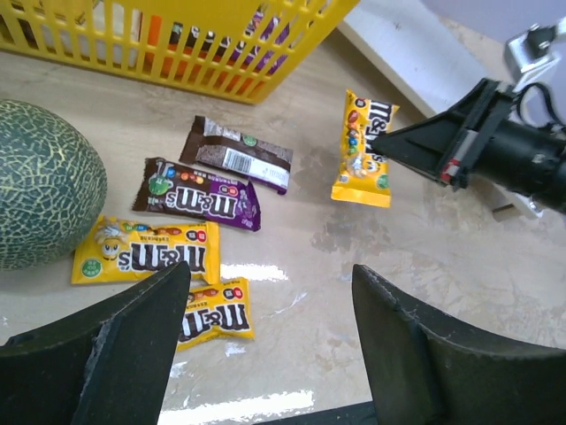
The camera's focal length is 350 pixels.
The brown packet at (x=217, y=146): which way does the green melon-like ball have to move to get there, right or left?
right

The green melon-like ball is fixed in place; which horizontal direction should the yellow packet at (x=363, y=181) be shifted to reach it?
left

Moving the purple packet at (x=175, y=189) toward the green melon-like ball: is that a move to the left or to the right in this view?
left

Would the fingertips end up short of the green melon-like ball if the gripper moved forward exactly 13 cm?
No

hey, quick one: if someone slid the brown packet at (x=217, y=146) over to the green melon-like ball, would it be getting closer to the camera or farther from it?
closer

Is a 7.2 cm forward movement of the gripper going to overshoot the purple packet at (x=175, y=189) with the fingertips?
No

If someone dragged the yellow packet at (x=363, y=181) to the green melon-like ball, would that drag bring the object closer to the camera or farther from it?
closer

